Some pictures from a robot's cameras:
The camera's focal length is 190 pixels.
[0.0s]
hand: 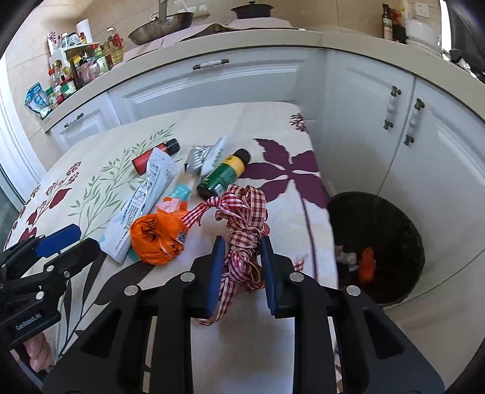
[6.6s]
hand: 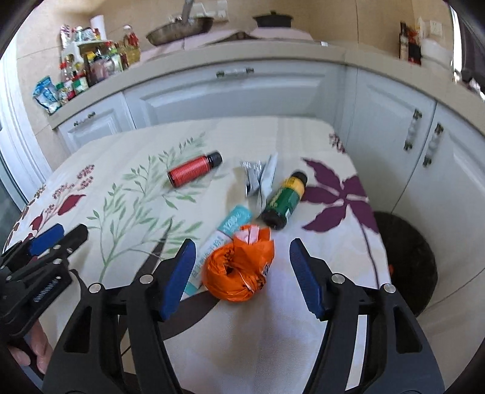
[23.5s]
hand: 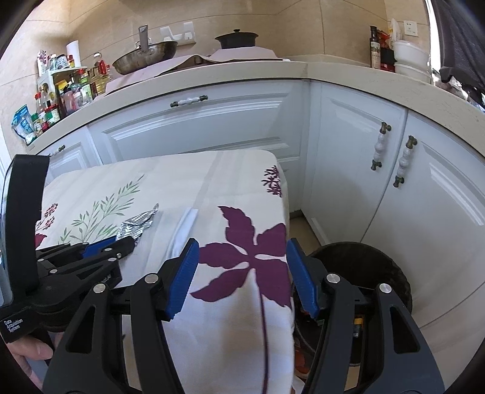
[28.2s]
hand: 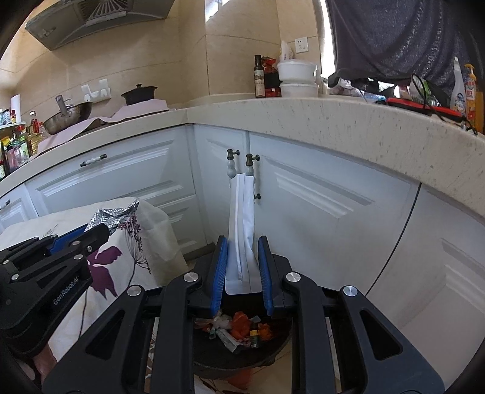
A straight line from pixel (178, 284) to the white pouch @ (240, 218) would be 7.0 centimeters long.
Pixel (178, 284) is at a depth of 6.9 centimeters.
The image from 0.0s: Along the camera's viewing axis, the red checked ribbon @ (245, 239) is 11.3 centimeters out.
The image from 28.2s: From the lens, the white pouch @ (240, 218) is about 13.1 centimeters away.
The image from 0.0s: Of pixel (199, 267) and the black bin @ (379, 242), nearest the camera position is pixel (199, 267).
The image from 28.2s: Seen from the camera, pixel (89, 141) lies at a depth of 48.4 centimeters.
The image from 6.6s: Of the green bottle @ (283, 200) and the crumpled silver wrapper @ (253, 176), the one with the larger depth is the crumpled silver wrapper.
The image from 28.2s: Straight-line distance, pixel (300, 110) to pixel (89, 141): 68.6 centimeters.
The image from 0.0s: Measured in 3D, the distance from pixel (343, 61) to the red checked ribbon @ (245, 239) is 64.6 centimeters.
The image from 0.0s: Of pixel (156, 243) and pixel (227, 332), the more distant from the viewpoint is pixel (156, 243).
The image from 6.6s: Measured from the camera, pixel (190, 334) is 10.3 centimeters away.
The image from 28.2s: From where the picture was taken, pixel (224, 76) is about 73.4 centimeters away.
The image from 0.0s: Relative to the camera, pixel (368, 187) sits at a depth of 50.9 centimeters.
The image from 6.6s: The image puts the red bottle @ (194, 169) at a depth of 21.9 centimeters.
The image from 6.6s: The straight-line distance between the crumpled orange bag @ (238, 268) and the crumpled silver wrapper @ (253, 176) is 10.3 centimeters.
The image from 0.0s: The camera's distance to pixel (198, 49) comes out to 43.9 centimeters.
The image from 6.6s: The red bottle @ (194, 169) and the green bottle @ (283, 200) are 11.7 centimeters apart.
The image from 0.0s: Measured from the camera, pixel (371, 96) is 37.7 centimeters away.
